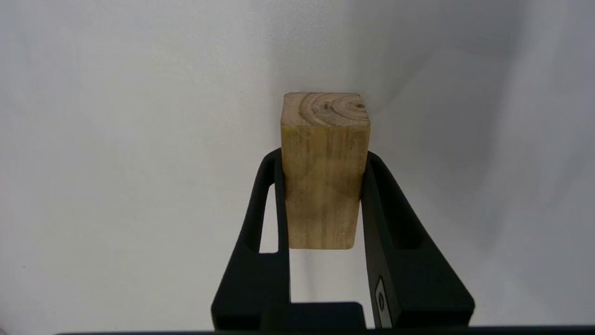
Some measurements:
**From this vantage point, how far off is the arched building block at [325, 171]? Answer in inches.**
4.2 in

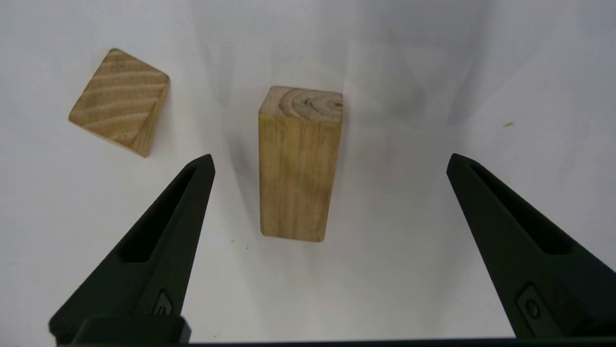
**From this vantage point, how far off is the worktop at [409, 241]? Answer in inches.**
7.0 in

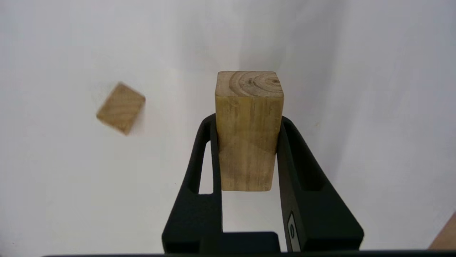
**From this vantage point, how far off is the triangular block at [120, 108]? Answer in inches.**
7.4 in

